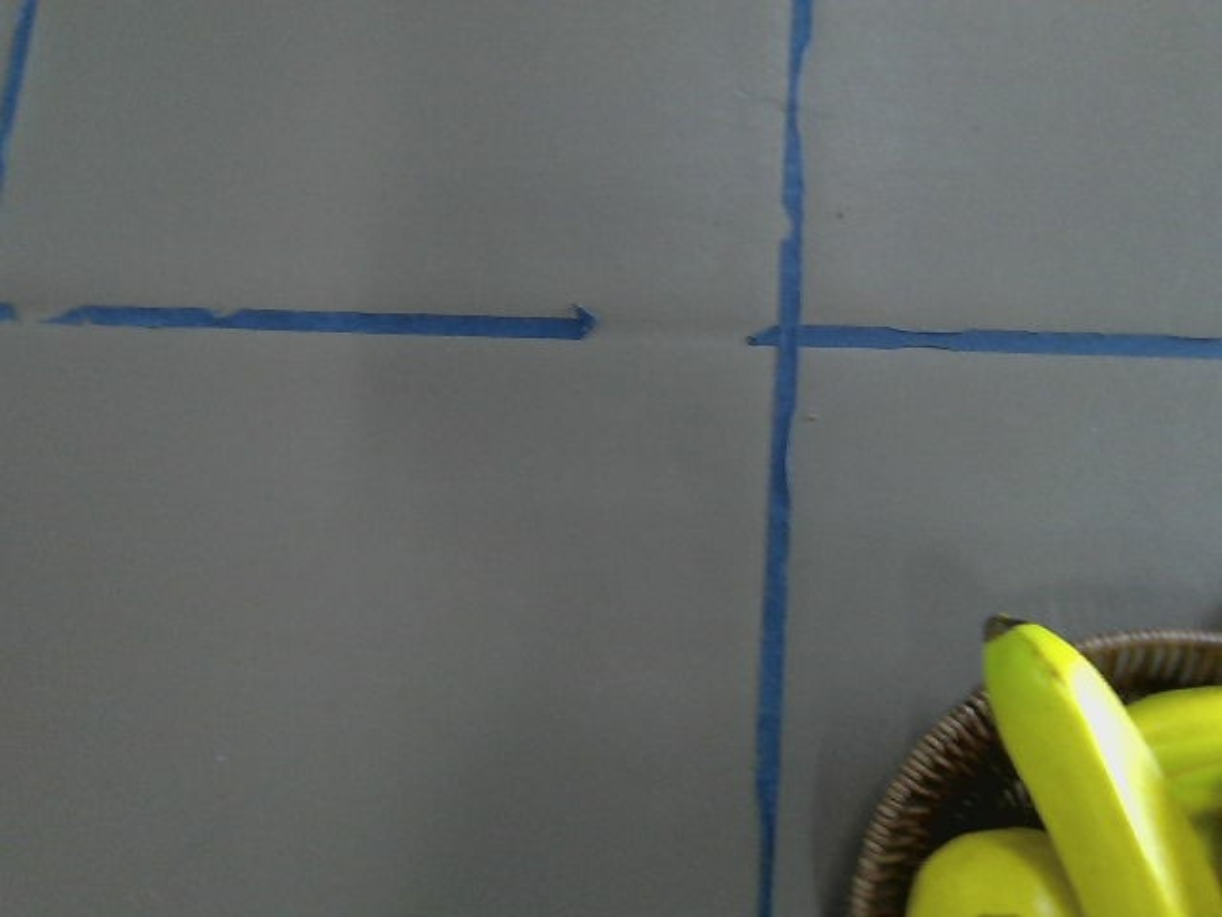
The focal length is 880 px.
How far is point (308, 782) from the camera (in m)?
0.378
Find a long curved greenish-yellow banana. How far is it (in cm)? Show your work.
Position in the image: (1135, 860)
Endpoints: (1035, 802), (1148, 747)
Span in the image = √((1148 − 1035)² + (802 − 747)²) = 126 px
Actual span ≈ 3.9 cm
Distance from the camera = focal length × actual span / span in the image = 880 × 3.9 / 126 = 27.2 cm
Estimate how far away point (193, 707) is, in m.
0.388
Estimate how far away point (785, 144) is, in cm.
41.1
